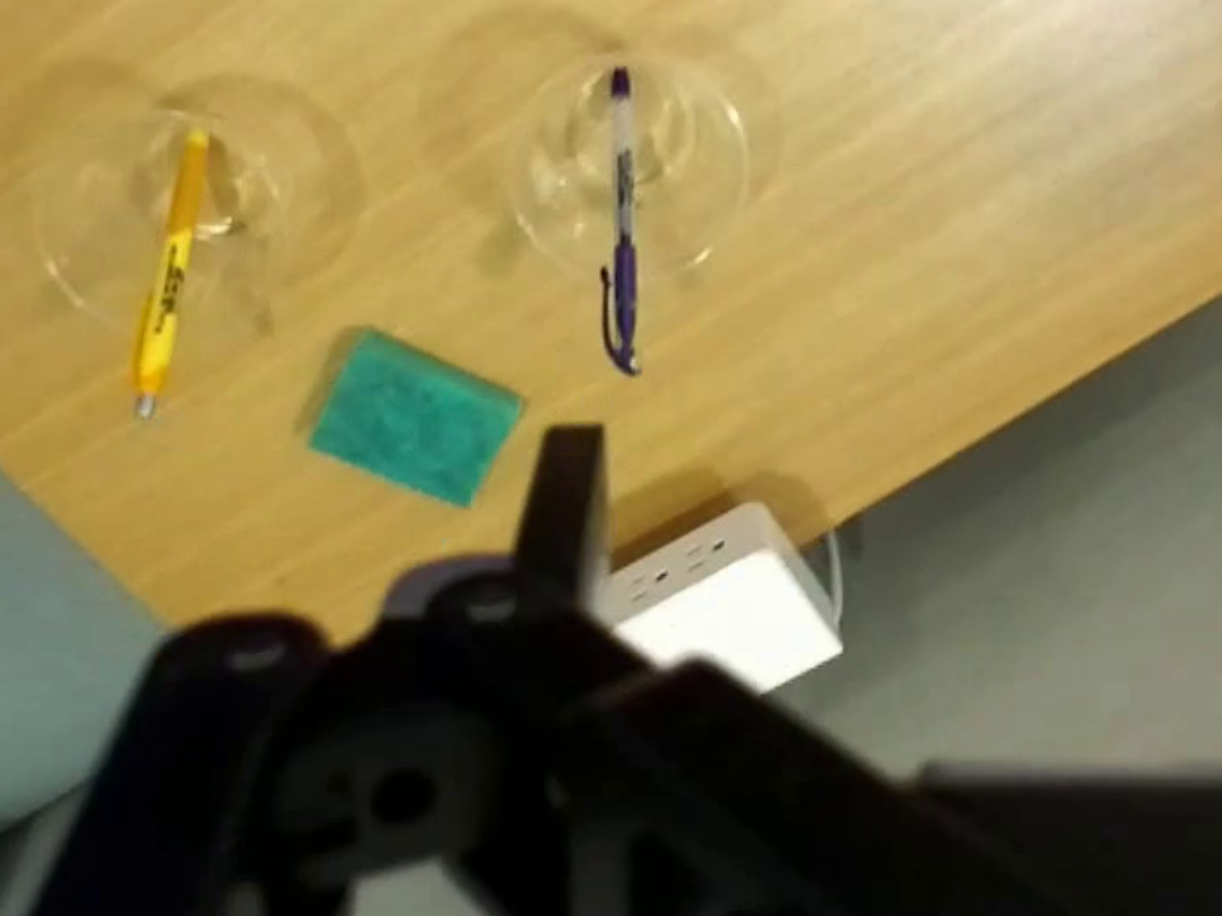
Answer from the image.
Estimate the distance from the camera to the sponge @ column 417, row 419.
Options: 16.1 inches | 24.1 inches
24.1 inches
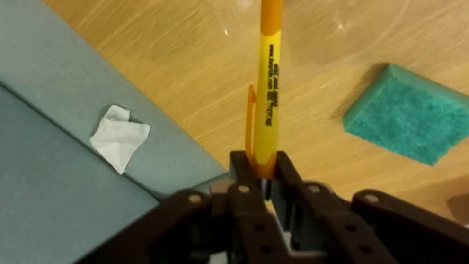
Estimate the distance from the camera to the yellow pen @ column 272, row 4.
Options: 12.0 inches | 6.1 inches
6.1 inches
